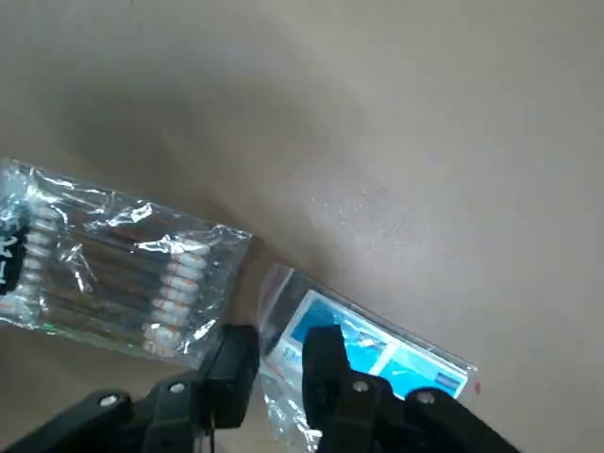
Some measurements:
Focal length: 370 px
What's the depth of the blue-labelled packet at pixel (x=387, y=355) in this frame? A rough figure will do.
0.19m
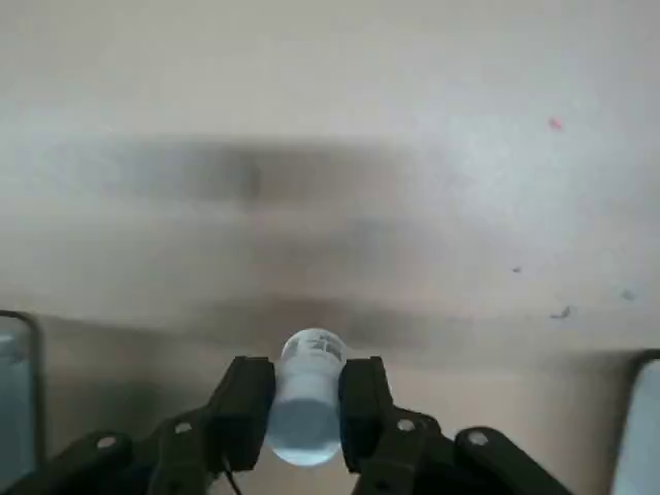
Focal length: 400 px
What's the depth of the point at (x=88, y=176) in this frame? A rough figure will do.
0.22m
